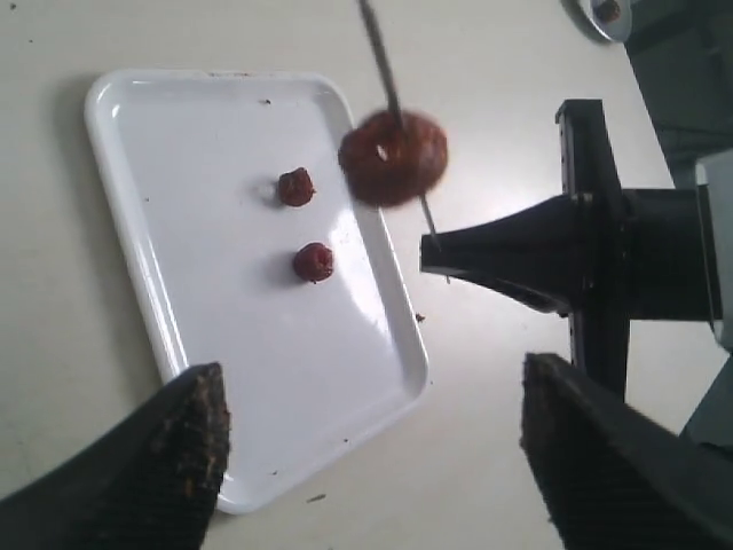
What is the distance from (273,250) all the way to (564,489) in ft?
0.97

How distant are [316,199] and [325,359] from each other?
0.11 m

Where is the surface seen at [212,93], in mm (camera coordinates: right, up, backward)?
(-100, 102, -370)

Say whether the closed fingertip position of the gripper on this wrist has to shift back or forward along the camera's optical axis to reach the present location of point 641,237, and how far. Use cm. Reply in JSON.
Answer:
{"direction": "forward", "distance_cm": 9.1}

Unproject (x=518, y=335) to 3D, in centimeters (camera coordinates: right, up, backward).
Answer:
(14.5, -8.1, -53.4)

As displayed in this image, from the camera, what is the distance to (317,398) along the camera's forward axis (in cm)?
37.3

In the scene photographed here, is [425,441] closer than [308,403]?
No

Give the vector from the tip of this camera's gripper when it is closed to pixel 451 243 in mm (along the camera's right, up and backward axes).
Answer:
(32, 34, -99)

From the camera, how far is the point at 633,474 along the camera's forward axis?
0.244ft

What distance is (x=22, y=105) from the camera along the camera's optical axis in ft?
0.97

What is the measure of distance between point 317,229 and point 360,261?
43 millimetres

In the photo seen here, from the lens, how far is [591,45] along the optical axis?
79.5cm

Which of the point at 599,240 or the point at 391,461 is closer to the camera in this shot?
the point at 599,240

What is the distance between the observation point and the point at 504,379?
0.51 m

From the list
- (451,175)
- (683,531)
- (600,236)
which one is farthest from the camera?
(451,175)

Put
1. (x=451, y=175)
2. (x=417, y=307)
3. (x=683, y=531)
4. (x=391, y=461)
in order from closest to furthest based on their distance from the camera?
(x=683, y=531) → (x=391, y=461) → (x=417, y=307) → (x=451, y=175)

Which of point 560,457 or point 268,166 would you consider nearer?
point 560,457

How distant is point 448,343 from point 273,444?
18.1 cm

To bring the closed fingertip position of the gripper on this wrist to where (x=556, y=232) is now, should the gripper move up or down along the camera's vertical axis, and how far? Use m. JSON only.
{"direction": "up", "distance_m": 0.038}

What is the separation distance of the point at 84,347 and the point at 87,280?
0.115 feet

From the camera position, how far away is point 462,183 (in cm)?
53.1

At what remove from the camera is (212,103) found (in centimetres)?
37.1

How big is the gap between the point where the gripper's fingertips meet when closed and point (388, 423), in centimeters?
29.8

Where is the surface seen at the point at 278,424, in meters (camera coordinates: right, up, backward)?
(-0.053, -0.109, -0.350)

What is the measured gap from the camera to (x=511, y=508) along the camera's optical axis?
47.2 centimetres

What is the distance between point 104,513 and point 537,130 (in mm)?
644

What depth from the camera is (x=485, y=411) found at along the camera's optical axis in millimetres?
479
